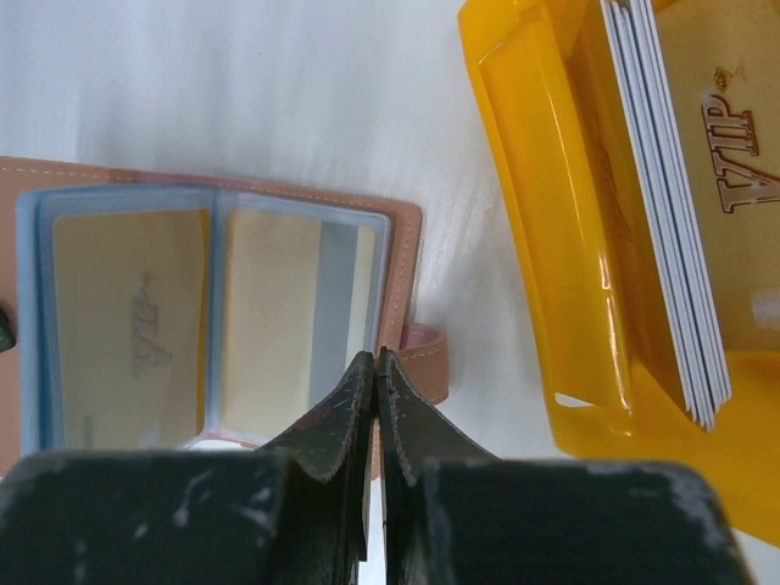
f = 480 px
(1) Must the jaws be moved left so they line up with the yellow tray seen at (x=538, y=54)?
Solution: No
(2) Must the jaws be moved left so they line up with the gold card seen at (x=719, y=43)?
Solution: No
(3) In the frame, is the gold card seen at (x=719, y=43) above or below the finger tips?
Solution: Above
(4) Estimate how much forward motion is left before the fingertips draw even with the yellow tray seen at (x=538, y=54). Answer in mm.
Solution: 28 mm
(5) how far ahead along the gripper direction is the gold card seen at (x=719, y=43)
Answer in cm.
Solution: 3.3 cm
